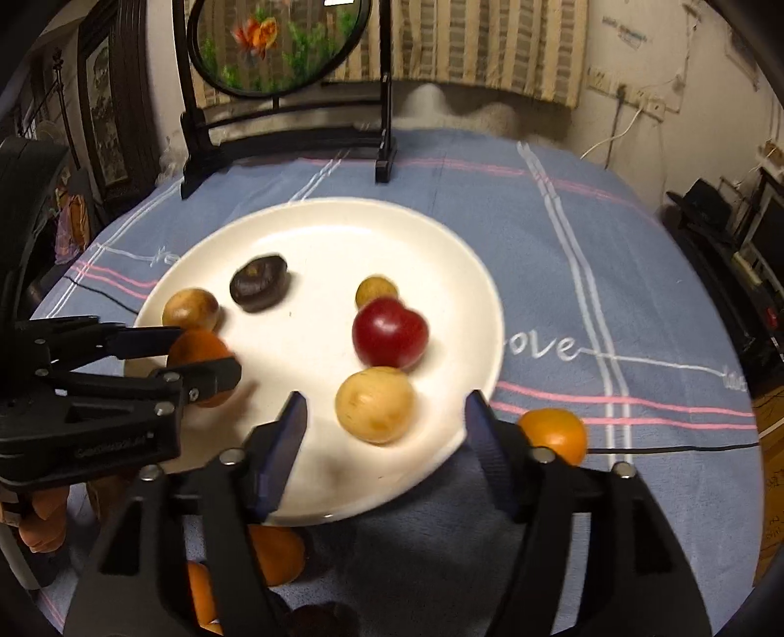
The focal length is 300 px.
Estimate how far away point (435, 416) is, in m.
0.146
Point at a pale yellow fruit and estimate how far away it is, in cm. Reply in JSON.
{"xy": [376, 405], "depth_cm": 13.0}
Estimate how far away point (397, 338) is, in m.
0.149
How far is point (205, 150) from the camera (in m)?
0.403
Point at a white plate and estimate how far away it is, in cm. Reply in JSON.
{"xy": [318, 235], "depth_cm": 25.3}
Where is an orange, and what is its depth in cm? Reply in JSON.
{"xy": [196, 348], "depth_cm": 14.6}
